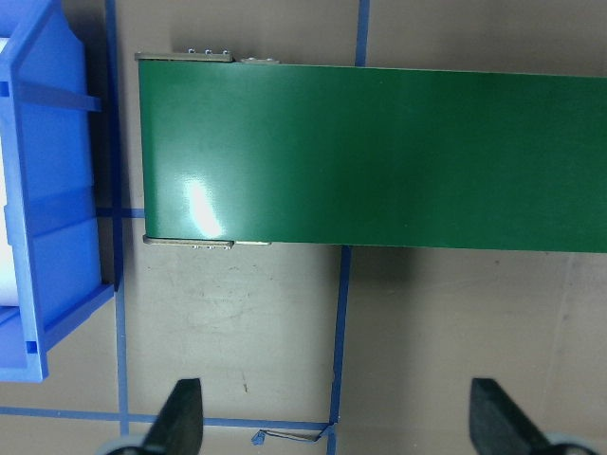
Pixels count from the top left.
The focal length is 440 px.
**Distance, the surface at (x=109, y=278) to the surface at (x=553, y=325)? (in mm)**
484 mm

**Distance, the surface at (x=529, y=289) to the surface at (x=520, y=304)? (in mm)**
19 mm

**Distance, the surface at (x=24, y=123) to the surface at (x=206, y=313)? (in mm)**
250 mm

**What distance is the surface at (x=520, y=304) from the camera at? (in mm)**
477 mm

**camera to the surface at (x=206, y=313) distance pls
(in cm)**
47.7 cm

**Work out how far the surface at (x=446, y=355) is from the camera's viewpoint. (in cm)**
48.8 cm

